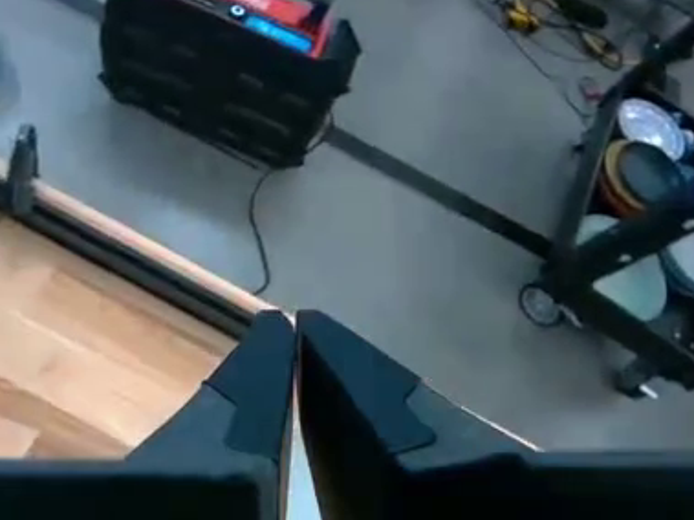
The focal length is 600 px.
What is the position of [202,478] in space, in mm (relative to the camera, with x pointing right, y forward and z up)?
(-8, 34, -13)

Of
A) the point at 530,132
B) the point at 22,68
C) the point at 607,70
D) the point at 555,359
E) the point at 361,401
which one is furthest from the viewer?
the point at 607,70

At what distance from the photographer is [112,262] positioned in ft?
1.43

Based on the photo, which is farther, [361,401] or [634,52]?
[634,52]

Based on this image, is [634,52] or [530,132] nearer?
[530,132]

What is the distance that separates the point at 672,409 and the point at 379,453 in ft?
6.03

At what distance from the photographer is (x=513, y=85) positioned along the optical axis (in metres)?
2.02

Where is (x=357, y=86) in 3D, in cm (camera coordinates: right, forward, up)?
(2.7, 174.7, 50.6)

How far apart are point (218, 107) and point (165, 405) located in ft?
3.43

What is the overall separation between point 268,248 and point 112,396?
100.6cm

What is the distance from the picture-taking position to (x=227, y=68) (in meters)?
1.24

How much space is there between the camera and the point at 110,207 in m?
1.28

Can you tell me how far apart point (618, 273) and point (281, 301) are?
0.78 m

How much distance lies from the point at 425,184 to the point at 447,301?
13.53 inches

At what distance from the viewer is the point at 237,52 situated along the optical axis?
120.0 centimetres

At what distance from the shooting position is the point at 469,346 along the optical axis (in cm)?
151.2

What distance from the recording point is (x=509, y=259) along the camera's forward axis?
168.3 centimetres

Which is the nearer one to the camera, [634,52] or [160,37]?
[160,37]

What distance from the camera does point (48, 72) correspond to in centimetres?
135.9

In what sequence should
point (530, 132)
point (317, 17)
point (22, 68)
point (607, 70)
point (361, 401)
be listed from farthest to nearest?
point (607, 70), point (530, 132), point (22, 68), point (317, 17), point (361, 401)

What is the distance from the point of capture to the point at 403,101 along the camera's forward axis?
5.891 feet

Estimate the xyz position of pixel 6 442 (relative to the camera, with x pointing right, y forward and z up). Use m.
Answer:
(-0.225, 0.368, -0.121)

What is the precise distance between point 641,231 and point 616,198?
0.34m
